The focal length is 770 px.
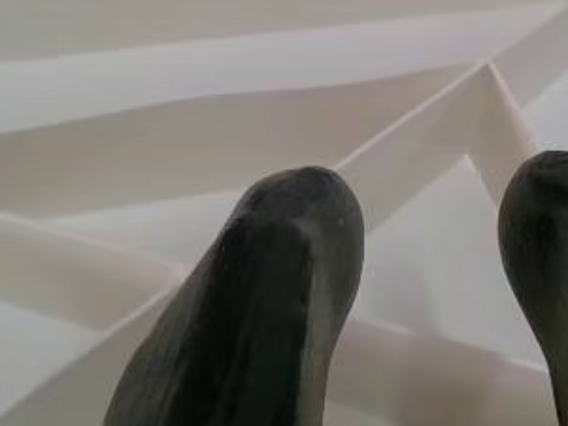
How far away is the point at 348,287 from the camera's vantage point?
91 millimetres

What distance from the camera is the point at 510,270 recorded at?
0.327 feet

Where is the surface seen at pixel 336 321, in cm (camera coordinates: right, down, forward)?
(0.6, 1.2, 8.5)

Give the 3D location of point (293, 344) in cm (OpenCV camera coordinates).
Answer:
(0.1, 1.1, 6.5)

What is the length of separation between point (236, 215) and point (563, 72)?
16.9cm

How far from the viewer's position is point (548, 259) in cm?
8.5

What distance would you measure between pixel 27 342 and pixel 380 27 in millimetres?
137

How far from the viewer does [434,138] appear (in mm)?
175

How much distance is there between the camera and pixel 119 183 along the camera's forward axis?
0.176 meters

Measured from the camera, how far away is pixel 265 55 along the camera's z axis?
220 mm

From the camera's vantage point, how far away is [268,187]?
8.8 cm

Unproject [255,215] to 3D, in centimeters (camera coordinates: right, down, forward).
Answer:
(-0.3, 0.0, 7.9)

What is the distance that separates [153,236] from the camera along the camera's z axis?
6.56 inches

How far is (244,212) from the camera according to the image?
8.1 cm
